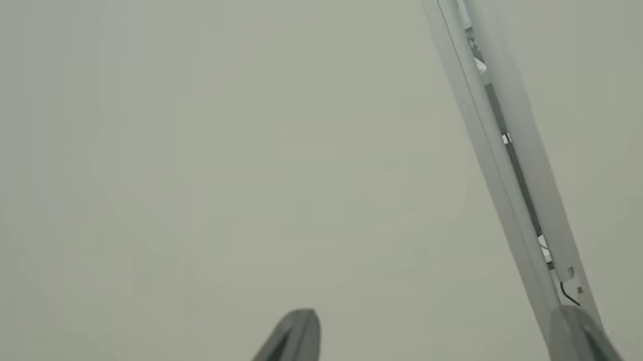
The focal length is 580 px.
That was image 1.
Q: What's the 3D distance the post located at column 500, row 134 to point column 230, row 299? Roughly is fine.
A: It comes to 427 mm.
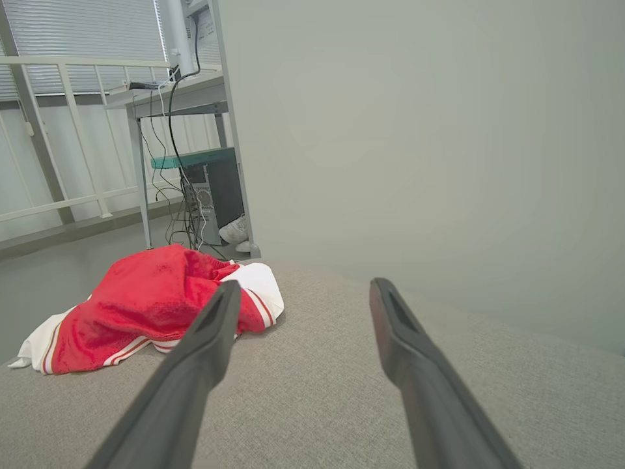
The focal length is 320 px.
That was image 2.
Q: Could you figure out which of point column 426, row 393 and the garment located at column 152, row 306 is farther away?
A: The garment located at column 152, row 306 is further.
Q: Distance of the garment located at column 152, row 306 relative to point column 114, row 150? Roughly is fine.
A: About 2373 mm, straight-line.
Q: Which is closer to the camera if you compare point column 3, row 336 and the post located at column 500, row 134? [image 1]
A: I'd say the post located at column 500, row 134.
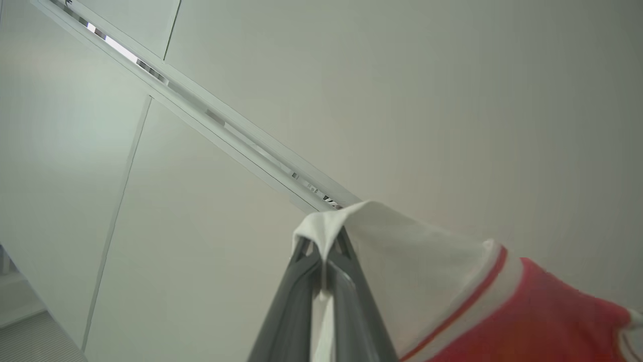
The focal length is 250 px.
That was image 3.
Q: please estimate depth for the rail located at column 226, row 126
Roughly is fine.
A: Around 474 mm.
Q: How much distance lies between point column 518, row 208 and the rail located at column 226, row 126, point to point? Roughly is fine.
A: That's roughly 486 mm.
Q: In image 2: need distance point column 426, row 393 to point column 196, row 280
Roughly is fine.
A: Just about 318 mm.
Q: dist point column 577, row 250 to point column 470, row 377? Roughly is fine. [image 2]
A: 386 mm
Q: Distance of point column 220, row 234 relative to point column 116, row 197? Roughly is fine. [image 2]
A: ~1270 mm
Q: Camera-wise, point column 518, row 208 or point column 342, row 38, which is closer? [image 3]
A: point column 518, row 208
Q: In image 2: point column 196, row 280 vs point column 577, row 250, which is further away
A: Point column 577, row 250 sits farther back.
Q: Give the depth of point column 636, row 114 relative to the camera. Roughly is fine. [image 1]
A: Depth: 601 mm.
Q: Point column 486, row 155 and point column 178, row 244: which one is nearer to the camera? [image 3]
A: Pretty sure it's point column 486, row 155.
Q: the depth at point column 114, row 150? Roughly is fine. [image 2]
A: Somewhere near 2234 mm.
